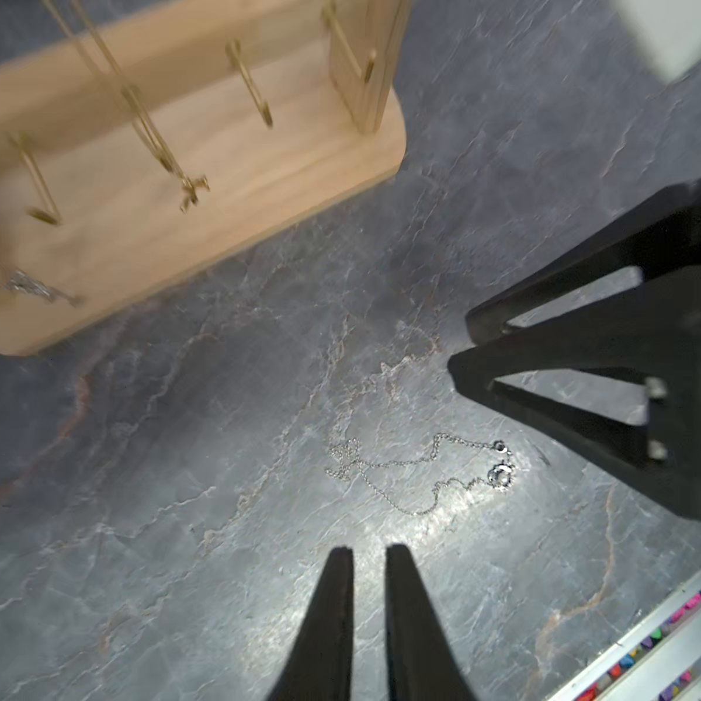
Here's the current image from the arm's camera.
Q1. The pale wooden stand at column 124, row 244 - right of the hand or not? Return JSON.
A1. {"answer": false}

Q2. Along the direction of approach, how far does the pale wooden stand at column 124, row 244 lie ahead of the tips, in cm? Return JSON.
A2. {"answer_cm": 14.5}

